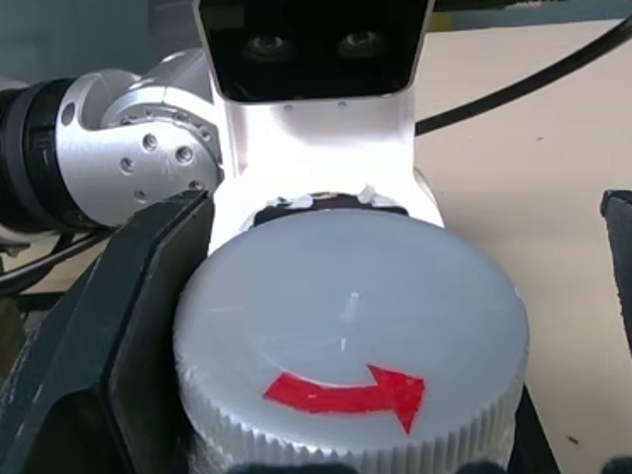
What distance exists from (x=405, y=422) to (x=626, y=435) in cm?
23.8

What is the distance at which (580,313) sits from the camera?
1.125 feet

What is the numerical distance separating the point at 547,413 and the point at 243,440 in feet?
0.799

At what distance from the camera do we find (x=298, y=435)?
0.086 meters

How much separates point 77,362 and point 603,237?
0.363 meters

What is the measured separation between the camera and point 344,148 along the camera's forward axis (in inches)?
7.16

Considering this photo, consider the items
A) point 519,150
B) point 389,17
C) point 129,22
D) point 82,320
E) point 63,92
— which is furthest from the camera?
point 129,22

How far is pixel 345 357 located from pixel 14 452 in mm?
43

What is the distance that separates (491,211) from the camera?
42.2 cm

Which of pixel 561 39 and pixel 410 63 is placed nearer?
pixel 410 63

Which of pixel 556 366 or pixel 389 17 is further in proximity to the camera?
pixel 556 366

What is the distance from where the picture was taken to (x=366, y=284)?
0.351 feet

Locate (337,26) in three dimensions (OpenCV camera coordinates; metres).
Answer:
(0.004, -0.046, 0.142)

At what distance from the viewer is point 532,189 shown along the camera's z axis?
1.424ft

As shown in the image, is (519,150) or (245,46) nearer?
(245,46)

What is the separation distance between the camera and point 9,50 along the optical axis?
1140mm

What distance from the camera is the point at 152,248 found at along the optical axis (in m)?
0.103

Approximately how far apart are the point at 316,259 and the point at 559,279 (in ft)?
0.941

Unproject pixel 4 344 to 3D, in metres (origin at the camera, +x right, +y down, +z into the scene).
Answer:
(-0.448, 0.152, 0.999)

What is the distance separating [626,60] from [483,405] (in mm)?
575

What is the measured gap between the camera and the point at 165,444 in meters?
0.098

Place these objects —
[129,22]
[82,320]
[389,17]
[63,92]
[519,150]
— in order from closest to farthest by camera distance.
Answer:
[82,320], [389,17], [63,92], [519,150], [129,22]

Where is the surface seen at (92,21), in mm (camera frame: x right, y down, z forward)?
(-375, -362, 1109)
